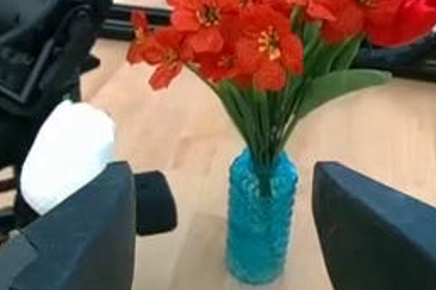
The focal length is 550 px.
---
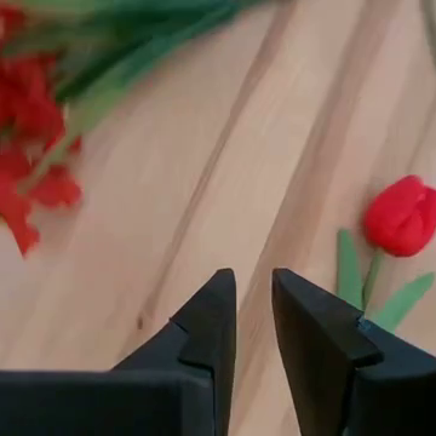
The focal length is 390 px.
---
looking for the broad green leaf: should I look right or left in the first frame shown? Right
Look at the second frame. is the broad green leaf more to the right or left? Right
